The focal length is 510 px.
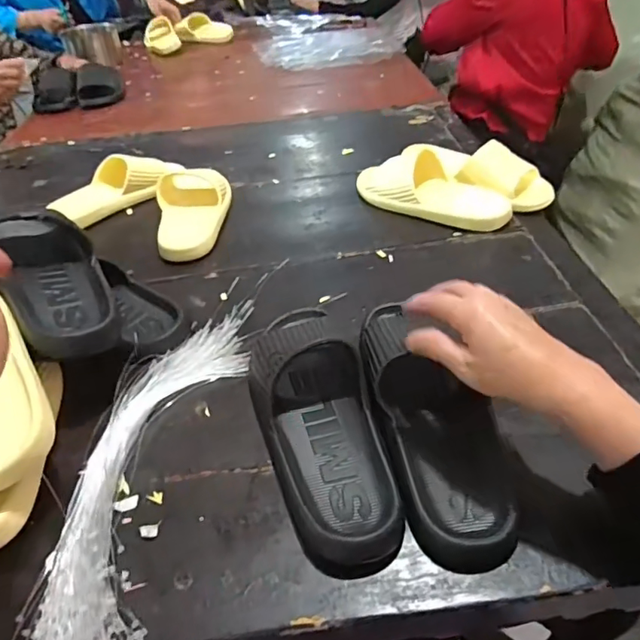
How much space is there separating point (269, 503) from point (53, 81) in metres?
1.33

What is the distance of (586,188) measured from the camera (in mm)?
1747

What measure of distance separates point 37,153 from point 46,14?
49.83 inches

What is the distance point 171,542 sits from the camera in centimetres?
40.3

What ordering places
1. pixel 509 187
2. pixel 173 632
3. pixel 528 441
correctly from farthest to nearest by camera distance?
pixel 509 187
pixel 528 441
pixel 173 632

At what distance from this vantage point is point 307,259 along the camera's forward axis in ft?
2.29

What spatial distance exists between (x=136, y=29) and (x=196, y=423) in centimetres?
207.9

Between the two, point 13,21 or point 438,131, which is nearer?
point 438,131

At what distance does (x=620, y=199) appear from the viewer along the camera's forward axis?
1.64 m

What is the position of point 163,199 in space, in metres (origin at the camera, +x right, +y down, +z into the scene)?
(-0.240, -0.184, 0.780)

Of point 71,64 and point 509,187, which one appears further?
point 71,64

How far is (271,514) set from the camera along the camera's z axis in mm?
412

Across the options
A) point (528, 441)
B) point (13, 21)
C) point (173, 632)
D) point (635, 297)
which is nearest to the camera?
point (173, 632)

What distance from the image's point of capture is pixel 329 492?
1.338 ft

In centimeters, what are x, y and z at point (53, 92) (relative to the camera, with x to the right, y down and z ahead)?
(-68.8, -58.9, 131.3)

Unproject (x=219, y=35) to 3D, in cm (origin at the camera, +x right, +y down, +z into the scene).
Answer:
(-35.7, -101.0, 180.4)

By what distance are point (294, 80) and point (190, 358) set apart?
1.07 m

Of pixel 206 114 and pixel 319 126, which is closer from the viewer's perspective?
pixel 319 126

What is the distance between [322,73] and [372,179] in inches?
28.93

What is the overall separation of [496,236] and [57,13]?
2.09 meters

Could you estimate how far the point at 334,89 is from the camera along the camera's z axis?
4.350ft

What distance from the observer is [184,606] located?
1.206 ft

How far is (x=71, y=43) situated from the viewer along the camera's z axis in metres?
1.61
